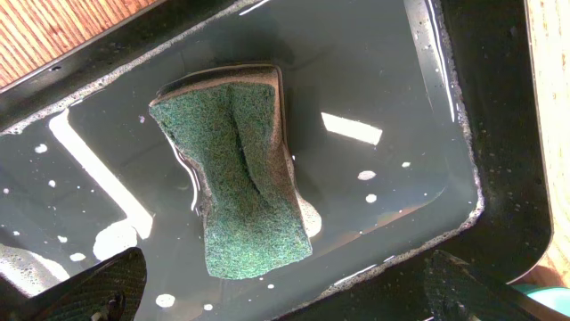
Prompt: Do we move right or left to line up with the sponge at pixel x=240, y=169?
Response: left

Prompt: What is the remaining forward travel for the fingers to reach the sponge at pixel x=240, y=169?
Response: about 0.033 meters

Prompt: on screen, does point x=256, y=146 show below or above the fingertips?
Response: above

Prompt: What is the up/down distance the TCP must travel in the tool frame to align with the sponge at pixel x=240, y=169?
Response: 0.018 meters up

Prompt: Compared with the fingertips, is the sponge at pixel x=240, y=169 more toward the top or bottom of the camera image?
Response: top

